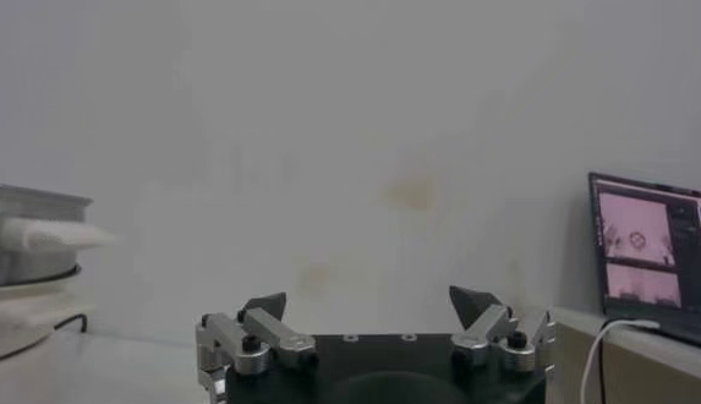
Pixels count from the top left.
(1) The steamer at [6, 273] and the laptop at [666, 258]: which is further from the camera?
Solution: The laptop.
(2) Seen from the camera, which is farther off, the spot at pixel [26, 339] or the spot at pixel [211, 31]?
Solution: The spot at pixel [211, 31].
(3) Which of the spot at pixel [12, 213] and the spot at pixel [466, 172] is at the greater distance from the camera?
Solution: The spot at pixel [466, 172].
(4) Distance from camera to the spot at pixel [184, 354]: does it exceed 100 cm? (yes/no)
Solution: No.
